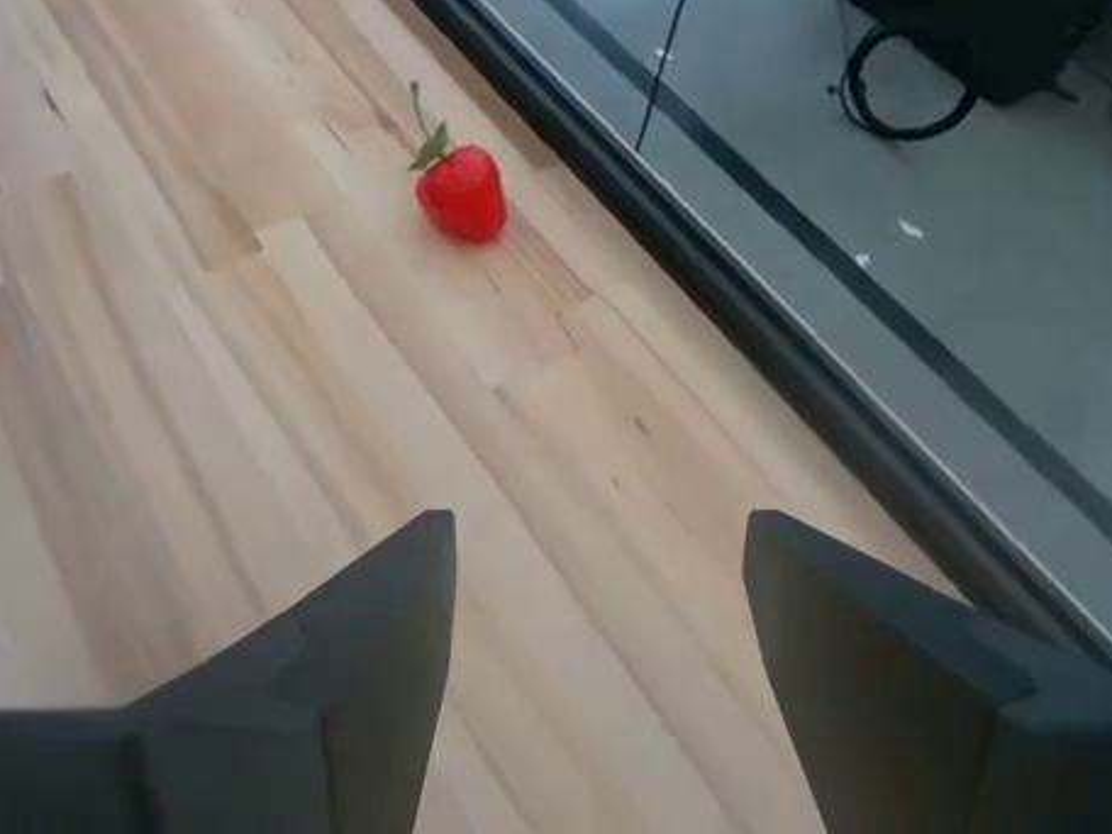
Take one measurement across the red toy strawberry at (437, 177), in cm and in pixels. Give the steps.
Physical size ≈ 3.4 cm
Edge pixels: (417, 198), (470, 144)
Size in the image = √((470 − 417)² + (198 − 144)²) = 76 px
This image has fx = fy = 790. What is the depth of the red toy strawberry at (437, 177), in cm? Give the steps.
Depth = focal length × physical size / size in the image = 790 × 3.4 / 76 = 35.3 cm
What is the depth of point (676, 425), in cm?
33.3
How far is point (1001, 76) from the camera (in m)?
1.998
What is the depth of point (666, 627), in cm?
28.6
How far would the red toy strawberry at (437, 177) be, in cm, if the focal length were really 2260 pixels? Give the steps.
Depth = focal length × physical size / size in the image = 2260 × 3.4 / 76 = 101.1 cm
